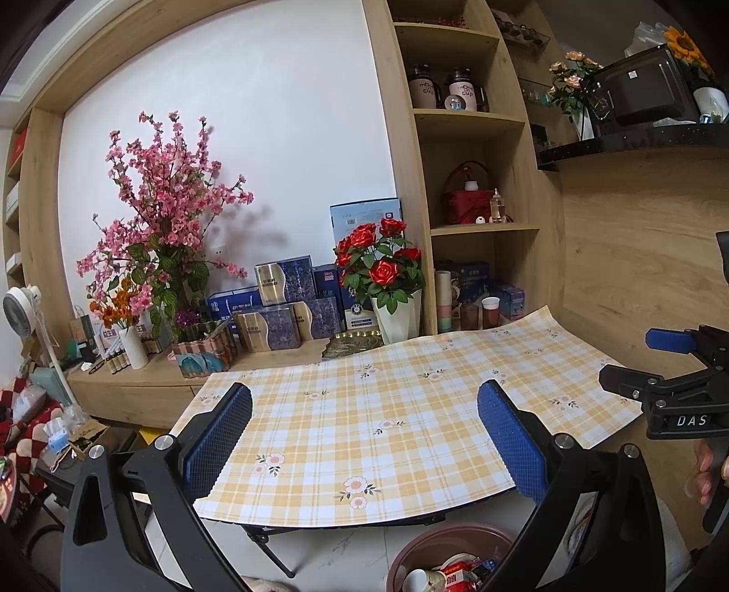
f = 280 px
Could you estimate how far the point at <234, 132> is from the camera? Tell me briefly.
The camera is 98.2 centimeters from the point at <234, 132>.
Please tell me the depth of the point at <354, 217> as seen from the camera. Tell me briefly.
It's about 104.2 centimeters away.
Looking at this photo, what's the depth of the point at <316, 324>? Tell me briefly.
I'd say 107.9 centimeters.
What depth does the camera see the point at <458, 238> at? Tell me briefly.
It's roughly 113.1 centimeters from the lens.
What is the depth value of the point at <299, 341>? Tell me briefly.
I'd estimate 106.5 centimeters.
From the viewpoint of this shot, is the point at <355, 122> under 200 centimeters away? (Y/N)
Y
